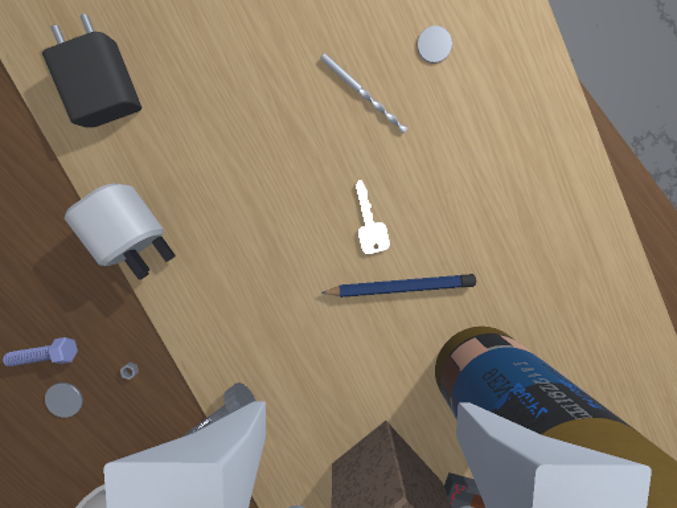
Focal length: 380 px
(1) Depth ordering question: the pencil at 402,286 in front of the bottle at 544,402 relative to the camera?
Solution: no
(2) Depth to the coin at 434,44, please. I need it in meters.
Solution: 0.237 m, roughly.
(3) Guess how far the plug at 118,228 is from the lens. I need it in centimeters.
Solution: It's 21.8 cm away.
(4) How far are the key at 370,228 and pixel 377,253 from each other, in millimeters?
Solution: I get 18 mm.
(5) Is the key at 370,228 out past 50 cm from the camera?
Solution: no
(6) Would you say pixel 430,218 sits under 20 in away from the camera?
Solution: yes
